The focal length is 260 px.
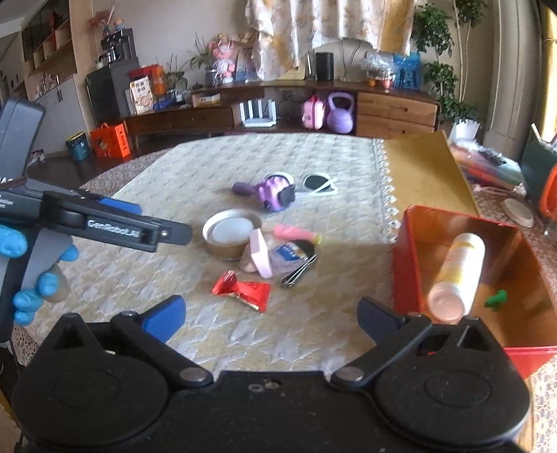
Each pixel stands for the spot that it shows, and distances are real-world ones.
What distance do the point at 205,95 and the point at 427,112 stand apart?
1.544m

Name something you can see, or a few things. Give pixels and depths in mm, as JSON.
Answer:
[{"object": "cream cylindrical bottle", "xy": [456, 270], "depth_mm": 214}]

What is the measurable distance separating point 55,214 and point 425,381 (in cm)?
18.9

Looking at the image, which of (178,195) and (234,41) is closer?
(178,195)

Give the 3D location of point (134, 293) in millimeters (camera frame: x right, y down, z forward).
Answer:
(-174, 80, 280)

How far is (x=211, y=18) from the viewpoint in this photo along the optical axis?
1581mm

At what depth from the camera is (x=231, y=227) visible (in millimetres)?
341

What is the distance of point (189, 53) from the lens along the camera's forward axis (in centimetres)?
182.0

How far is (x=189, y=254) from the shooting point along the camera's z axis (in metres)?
0.331

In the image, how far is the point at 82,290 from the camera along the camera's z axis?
28.0 centimetres

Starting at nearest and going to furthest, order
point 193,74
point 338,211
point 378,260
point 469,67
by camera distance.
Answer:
point 378,260
point 338,211
point 469,67
point 193,74

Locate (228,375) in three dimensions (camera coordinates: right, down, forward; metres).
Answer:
(-0.012, 0.035, 0.055)

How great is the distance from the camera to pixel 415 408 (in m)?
0.040

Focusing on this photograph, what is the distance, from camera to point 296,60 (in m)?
1.562

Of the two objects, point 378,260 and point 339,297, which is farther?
point 378,260

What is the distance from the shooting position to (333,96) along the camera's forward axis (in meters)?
1.534

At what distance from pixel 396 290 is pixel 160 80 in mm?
2535

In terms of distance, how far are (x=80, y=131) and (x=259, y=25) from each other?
91.43 inches
